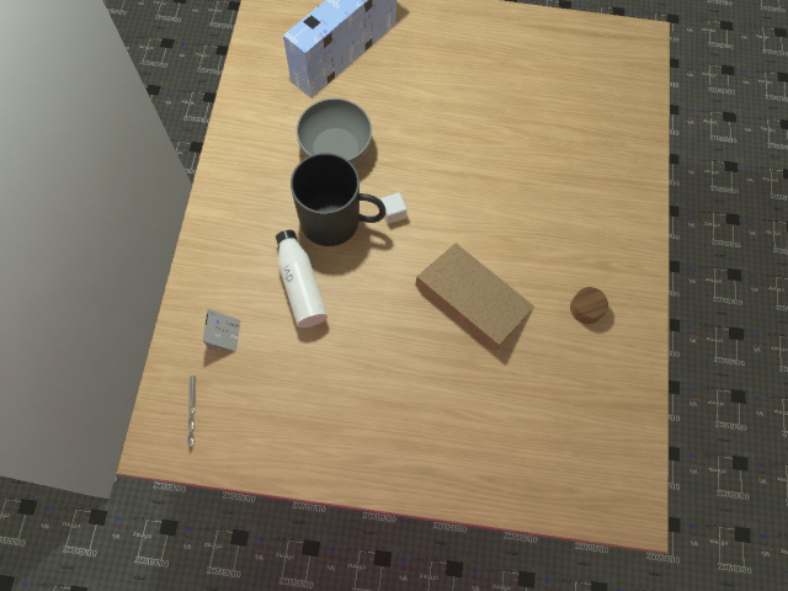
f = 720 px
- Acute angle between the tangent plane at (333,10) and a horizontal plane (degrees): 0
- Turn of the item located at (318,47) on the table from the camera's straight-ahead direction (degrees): 38
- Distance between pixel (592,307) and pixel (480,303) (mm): 160
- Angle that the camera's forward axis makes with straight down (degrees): 20
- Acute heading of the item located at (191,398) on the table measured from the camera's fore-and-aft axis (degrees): 8
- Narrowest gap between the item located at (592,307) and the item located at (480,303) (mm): 52
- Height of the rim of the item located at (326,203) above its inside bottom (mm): 107
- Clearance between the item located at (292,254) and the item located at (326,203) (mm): 13
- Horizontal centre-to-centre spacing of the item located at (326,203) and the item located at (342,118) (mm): 122
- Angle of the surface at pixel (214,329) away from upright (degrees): 40
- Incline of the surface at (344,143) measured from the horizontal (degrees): 0
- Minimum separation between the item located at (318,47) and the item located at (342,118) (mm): 46
